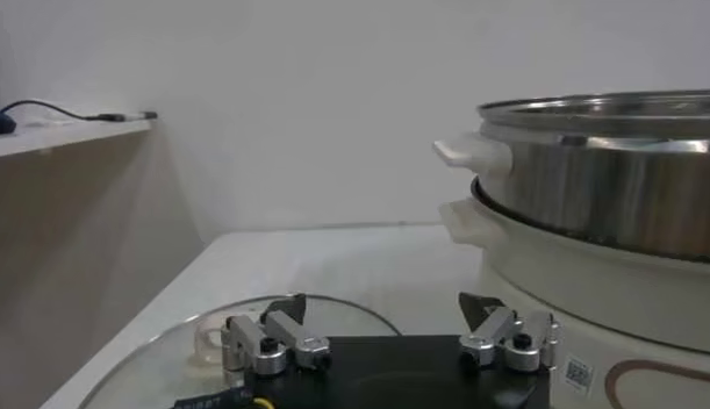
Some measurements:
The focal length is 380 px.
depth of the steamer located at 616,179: 202 millimeters
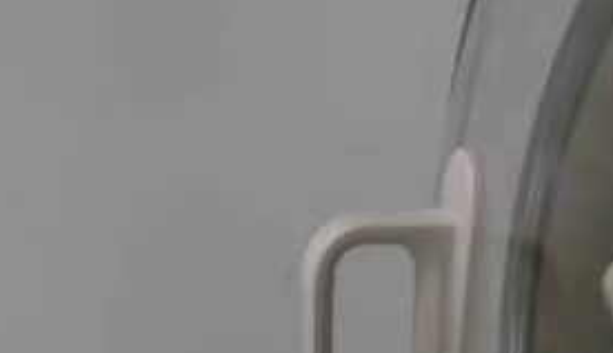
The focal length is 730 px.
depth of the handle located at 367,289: 546 millimeters
